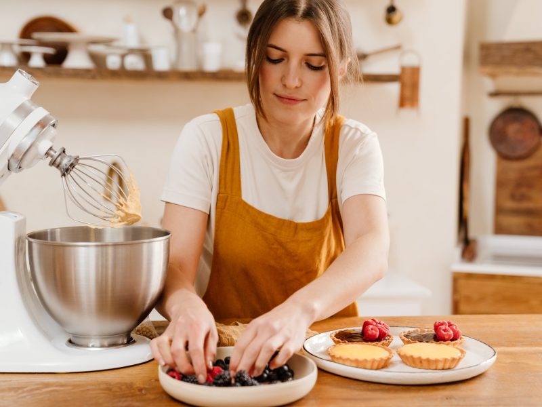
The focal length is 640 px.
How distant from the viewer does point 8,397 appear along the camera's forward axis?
919mm

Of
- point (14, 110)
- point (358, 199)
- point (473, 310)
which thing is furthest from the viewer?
point (473, 310)

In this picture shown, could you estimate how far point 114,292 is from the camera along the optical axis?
40.7 inches

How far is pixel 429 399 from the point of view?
3.01 feet

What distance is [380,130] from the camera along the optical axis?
9.98 feet

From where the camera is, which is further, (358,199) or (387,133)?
(387,133)

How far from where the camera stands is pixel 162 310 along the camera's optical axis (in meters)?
1.18

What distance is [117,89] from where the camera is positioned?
3.02 metres

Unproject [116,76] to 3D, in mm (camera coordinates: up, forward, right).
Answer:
(551, 2783, -672)

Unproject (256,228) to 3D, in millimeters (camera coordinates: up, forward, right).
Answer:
(-60, 1510, -34)

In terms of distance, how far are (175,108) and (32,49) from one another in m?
0.67

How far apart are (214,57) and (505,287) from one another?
1.64 m

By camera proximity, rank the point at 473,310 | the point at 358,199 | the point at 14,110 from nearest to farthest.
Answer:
the point at 14,110
the point at 358,199
the point at 473,310

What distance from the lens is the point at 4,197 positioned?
3014 mm

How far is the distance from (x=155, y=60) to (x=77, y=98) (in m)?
0.45

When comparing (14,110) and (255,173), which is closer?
(14,110)

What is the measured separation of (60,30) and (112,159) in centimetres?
63

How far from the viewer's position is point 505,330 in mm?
1299

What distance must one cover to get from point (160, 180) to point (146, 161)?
0.11 meters

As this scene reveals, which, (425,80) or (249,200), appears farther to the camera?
(425,80)

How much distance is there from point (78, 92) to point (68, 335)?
2070 mm

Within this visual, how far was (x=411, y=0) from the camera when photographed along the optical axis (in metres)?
2.98

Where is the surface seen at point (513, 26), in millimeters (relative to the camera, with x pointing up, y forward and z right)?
(917, 3334, 1259)
